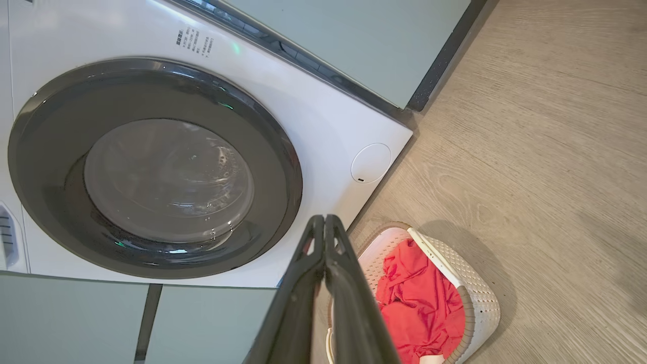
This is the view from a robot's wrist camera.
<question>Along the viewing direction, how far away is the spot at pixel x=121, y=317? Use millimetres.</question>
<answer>646 millimetres</answer>
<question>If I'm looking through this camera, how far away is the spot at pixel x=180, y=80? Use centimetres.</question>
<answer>36.1 centimetres</answer>
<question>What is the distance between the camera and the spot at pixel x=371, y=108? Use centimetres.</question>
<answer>53.4 centimetres</answer>
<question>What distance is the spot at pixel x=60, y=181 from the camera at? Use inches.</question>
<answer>15.8 inches</answer>
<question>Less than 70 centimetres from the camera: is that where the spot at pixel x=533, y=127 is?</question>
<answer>yes</answer>
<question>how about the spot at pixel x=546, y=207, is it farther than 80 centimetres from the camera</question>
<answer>no</answer>
